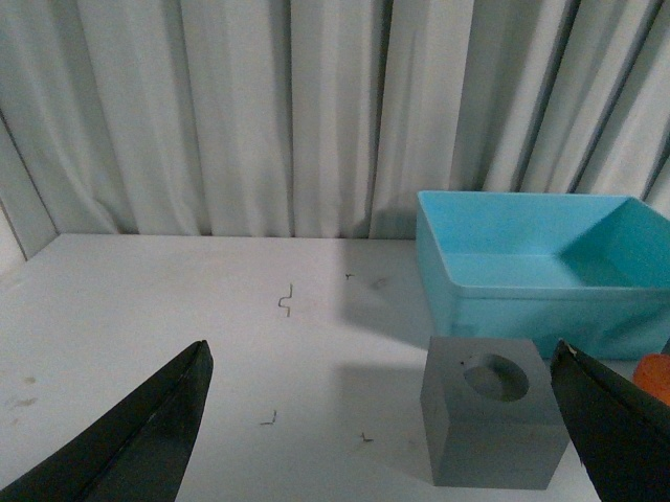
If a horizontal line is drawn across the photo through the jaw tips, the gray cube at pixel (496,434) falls below it.
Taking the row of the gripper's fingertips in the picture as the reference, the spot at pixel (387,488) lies below it.
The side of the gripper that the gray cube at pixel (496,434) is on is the right.
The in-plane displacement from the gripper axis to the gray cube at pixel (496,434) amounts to 10.6 centimeters right and 18.6 centimeters down.
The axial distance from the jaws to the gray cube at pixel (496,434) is 11.4 centimeters.
